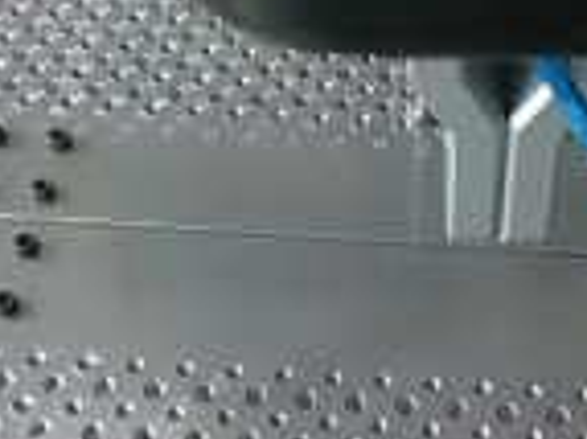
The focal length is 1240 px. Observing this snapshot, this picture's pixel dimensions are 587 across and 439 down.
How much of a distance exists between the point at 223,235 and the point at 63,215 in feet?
0.236

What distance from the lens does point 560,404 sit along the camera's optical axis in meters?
0.491

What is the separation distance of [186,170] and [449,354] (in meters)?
0.151

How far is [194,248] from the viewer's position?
54.6cm

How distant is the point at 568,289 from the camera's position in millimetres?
523

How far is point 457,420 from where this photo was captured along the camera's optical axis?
490 mm

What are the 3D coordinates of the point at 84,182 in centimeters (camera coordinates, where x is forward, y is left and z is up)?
(57.2, 9.4, 1.7)

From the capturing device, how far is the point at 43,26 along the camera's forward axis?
635 millimetres

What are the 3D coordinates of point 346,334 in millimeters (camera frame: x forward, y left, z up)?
(516, -22, -47)

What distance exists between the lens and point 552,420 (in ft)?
1.611

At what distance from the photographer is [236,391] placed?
0.503m

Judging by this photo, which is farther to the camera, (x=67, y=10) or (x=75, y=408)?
(x=67, y=10)

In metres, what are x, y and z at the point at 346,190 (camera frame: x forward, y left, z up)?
(0.562, -0.024, 0.013)

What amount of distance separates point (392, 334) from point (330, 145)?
0.348ft

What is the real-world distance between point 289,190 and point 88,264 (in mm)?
93

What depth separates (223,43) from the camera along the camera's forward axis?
62.4 centimetres

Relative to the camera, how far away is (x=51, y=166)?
580 mm

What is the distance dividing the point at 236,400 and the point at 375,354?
0.059 meters

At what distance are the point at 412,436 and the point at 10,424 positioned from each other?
0.156 metres
